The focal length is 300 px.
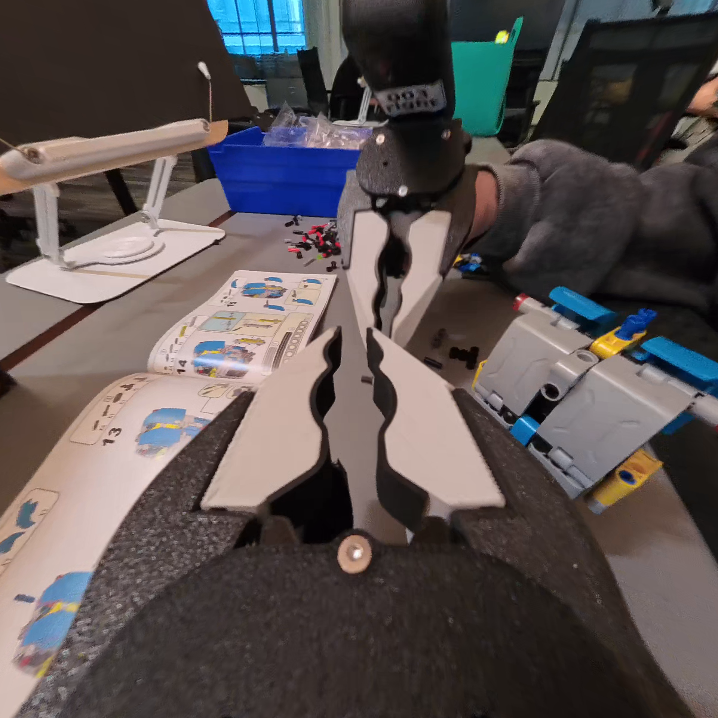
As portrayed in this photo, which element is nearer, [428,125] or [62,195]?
[428,125]

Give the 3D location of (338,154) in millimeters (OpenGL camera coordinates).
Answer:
(-30, 303, -447)

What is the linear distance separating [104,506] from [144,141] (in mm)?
334

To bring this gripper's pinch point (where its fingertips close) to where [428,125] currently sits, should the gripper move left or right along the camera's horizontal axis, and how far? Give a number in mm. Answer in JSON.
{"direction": "right", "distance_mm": 45}

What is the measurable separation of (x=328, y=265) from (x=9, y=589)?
0.37 m

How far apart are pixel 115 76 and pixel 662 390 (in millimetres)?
482

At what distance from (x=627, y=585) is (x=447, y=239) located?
0.21m

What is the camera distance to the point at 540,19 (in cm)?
403.3

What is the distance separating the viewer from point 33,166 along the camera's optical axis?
0.23 m

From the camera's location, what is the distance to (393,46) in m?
0.14

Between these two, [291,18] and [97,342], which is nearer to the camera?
[97,342]

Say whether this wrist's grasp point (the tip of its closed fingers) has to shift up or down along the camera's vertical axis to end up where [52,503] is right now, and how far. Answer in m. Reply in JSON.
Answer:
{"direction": "down", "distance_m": 0.094}

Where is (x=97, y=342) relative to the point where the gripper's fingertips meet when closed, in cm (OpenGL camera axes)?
(-24.4, 0.1, -12.8)

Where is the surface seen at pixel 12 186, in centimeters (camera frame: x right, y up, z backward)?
(-27.5, 13.7, -24.0)

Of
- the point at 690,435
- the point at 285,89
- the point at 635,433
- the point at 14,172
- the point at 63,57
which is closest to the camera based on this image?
the point at 635,433

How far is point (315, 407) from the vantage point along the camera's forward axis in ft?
0.29

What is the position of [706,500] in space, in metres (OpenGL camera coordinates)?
(0.195, -0.080, -0.169)

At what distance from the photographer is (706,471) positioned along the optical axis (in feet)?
0.58

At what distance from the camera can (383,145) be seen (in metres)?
0.20

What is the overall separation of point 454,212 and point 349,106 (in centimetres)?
315.0

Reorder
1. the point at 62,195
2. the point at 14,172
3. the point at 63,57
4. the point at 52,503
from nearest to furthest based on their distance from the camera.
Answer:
1. the point at 52,503
2. the point at 14,172
3. the point at 63,57
4. the point at 62,195

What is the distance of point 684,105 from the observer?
0.91 metres

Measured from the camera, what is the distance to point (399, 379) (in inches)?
3.94

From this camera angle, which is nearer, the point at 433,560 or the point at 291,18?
the point at 433,560

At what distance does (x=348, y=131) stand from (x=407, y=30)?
0.52 metres

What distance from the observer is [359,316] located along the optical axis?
207mm

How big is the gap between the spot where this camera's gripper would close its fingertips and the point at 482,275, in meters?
0.28
